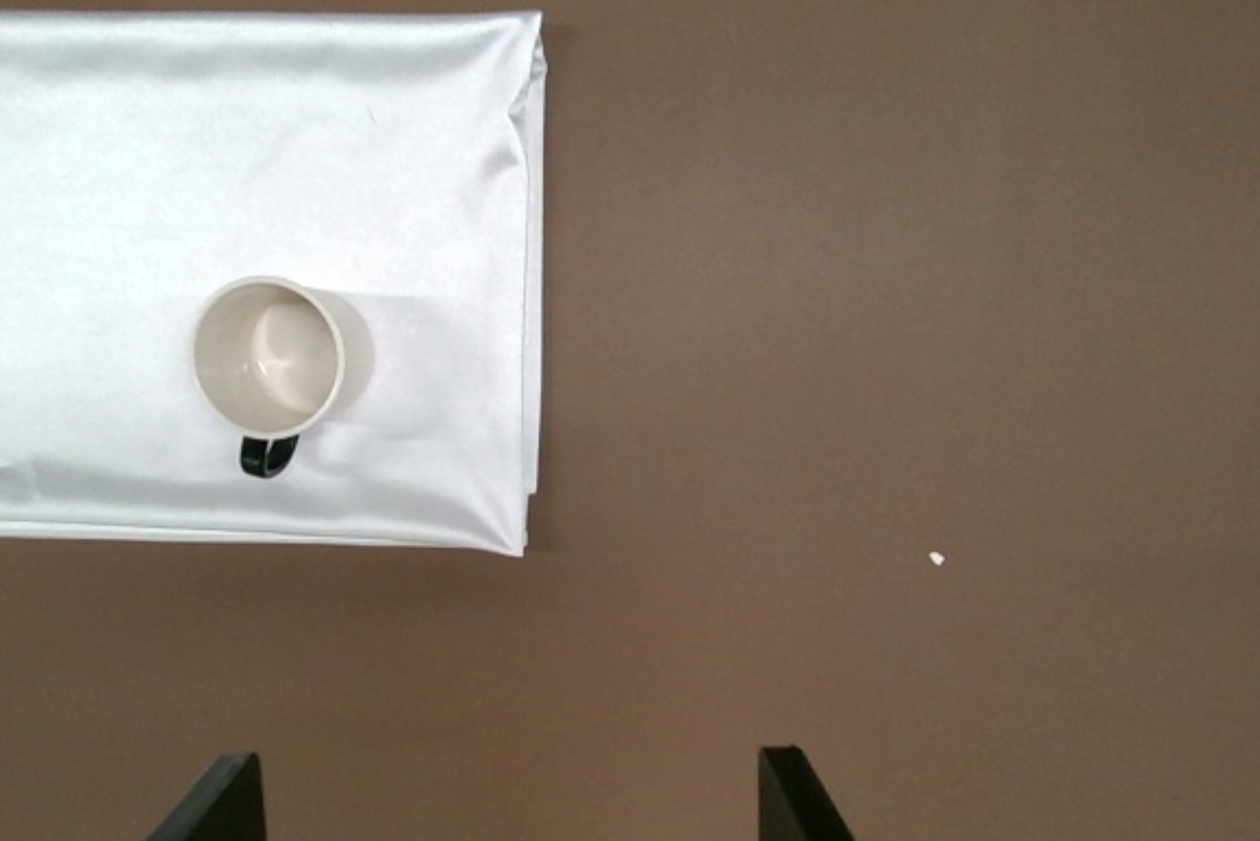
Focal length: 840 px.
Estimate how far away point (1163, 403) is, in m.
0.557
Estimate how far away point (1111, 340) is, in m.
0.552
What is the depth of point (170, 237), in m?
0.565
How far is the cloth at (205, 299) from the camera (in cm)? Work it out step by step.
Actual size: about 34.8 cm
Edges: (205, 541), (207, 17)
Apparent size = sqrt((207 - 205)^2 + (541 - 17)^2) = 524 px
Distance = focal length * actual size / apparent size = 840 * 34.8 / 524 = 55.8 cm
